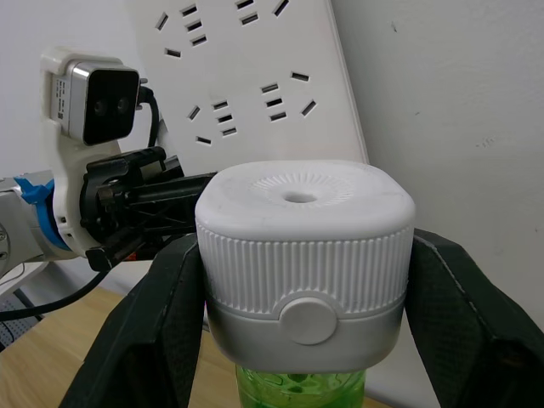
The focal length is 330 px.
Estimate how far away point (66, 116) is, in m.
0.161
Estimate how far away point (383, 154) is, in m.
0.187
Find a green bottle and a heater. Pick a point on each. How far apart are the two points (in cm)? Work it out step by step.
Green bottle: pixel (299, 388), depth: about 8.9 cm
Heater: pixel (303, 246), depth: about 7.1 cm
Difference across the image: about 4.1 cm
Depth difference = 8.9 - 7.1 = 1.8 cm
Distance = sqrt(difference across the image^2 + depth difference^2) = sqrt(4.1^2 + 1.8^2) = 4.5 cm
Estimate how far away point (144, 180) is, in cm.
17.6
